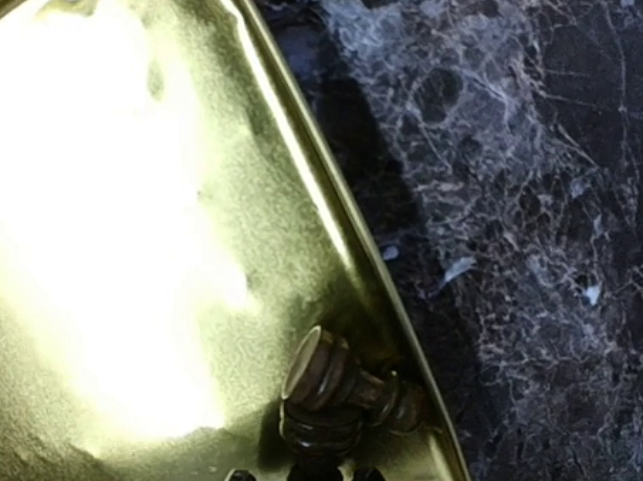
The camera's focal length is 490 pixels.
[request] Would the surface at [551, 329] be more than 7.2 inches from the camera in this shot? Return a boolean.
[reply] False
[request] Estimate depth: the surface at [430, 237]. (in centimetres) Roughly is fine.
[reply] The depth is 9 centimetres.
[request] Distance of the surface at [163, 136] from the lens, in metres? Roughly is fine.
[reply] 0.09 metres.
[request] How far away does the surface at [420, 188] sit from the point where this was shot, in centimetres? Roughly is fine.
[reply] Close to 9 centimetres.
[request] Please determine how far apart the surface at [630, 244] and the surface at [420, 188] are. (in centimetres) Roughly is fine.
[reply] It's about 5 centimetres.
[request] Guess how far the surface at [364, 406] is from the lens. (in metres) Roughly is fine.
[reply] Approximately 0.09 metres.
